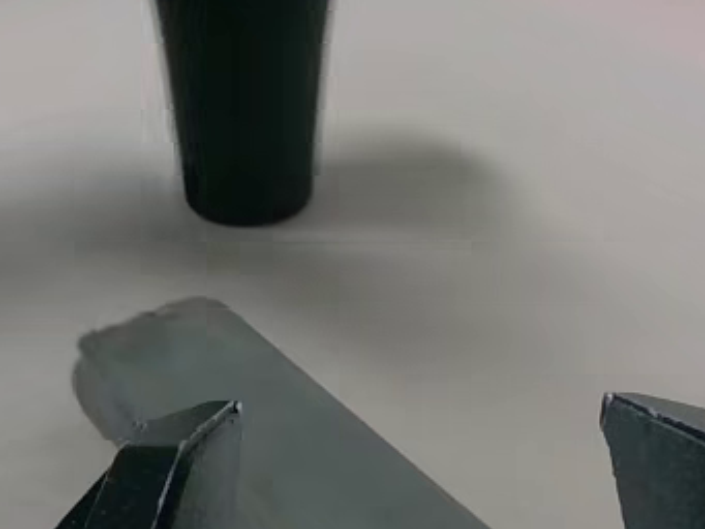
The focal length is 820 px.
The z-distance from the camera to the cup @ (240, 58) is 29.1 centimetres.
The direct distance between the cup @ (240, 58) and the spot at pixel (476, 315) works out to 12.3 centimetres.
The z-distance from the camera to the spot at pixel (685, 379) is 27.4 centimetres.
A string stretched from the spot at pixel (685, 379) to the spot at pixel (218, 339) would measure 15.6 centimetres.
